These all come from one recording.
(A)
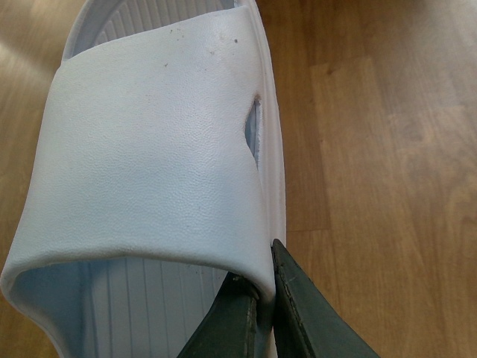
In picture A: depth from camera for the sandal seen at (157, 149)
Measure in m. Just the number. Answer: 0.077
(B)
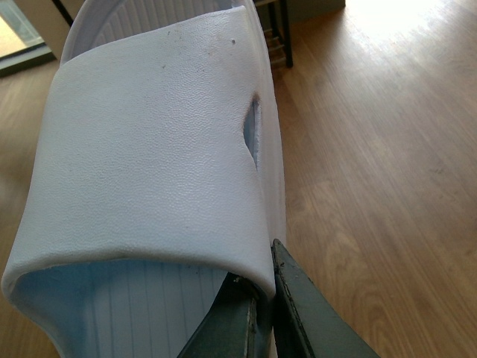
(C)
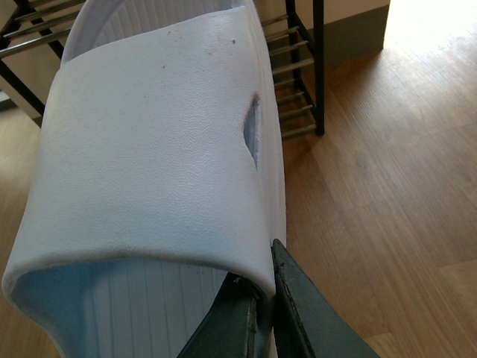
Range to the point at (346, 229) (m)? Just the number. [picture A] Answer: 0.407
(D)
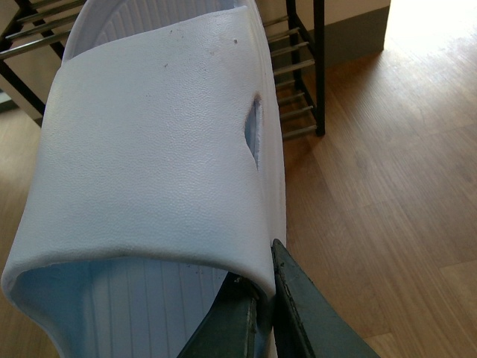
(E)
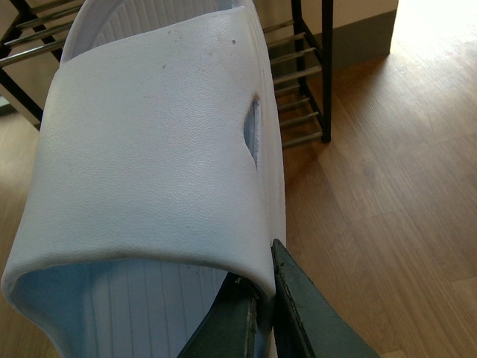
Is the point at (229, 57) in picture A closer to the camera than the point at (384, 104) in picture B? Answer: Yes.
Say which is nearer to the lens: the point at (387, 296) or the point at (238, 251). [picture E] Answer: point at (238, 251)
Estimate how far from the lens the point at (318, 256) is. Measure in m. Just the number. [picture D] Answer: 0.552
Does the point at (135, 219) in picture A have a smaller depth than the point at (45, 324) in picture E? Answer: Yes.
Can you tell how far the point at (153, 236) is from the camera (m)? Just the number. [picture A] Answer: 0.066
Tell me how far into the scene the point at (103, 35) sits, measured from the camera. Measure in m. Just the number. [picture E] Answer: 0.137
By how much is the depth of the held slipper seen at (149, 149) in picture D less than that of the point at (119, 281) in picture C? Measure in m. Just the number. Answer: 0.046
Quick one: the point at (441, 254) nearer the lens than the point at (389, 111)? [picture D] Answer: Yes.
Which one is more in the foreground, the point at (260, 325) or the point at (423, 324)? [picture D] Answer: point at (260, 325)
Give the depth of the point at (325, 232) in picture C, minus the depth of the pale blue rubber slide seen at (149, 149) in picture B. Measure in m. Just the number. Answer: 0.489
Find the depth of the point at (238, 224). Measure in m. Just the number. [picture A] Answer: 0.073
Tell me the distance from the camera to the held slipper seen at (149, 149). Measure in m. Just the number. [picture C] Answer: 0.079
